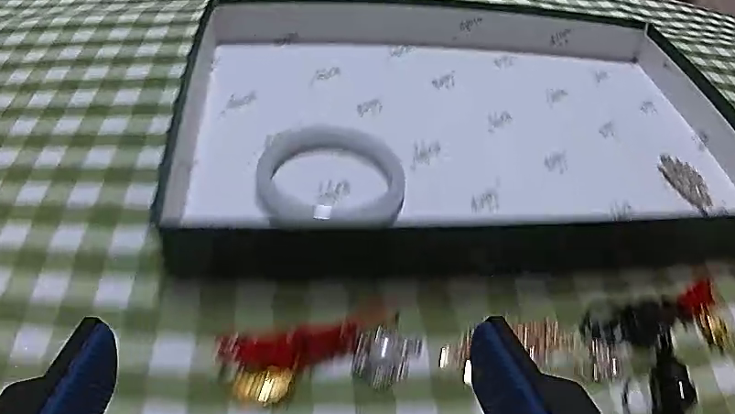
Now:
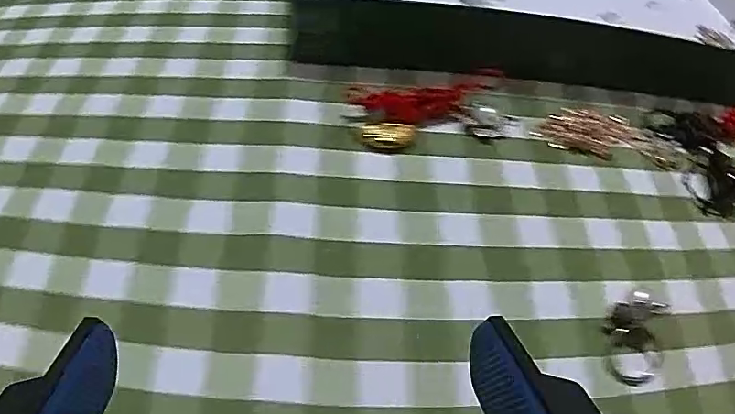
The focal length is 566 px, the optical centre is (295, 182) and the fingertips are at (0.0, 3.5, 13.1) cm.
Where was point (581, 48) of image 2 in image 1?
[508, 241]
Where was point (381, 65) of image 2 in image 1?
[269, 278]
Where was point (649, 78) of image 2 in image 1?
[593, 257]
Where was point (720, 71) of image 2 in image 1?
[681, 237]
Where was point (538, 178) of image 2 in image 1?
out of view
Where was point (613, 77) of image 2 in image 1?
[549, 263]
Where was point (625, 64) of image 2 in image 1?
[562, 252]
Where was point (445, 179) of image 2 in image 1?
out of view
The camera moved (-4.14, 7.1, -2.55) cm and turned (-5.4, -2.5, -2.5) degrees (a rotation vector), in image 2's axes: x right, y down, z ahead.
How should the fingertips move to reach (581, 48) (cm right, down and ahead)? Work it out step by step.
Match in image 1: (508, 241)
Lens distortion: too large to triangulate
Estimated depth ≈ 23.4 cm
Right of the camera ≈ 13.3 cm
Down from the camera ≈ -6.2 cm
Offset = (right, down, depth) − fingertips = (13.3, -6.2, 23.4) − (0.0, 3.5, 13.1) = (13.3, -9.7, 10.3) cm
Between the fingers? no
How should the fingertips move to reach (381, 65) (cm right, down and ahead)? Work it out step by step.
Match in image 1: (269, 278)
Lens distortion: small
With the camera's turn undone = (269, 278) rotated by (5.4, 2.5, 2.5) degrees = (291, 223)
Parallax in y = 223 − 65 = 158 px
Pixels from centre = 223 − 182 = 41 px
Depth = (focal length × move down − pixels from centre × move ahead) / parallax = (566 × 7.1 − 41 × (-2.55)) / 158 = (4018.6 − (-104.55)) / 158 = 4123.15 / 158 = 26.1 cm
Right of the camera ≈ 4.1 cm
Down from the camera ≈ -5.5 cm
Offset = (right, down, depth) − fingertips = (4.1, -5.5, 26.1) − (0.0, 3.5, 13.1) = (4.1, -9.0, 13.0) cm
Between the fingers? no
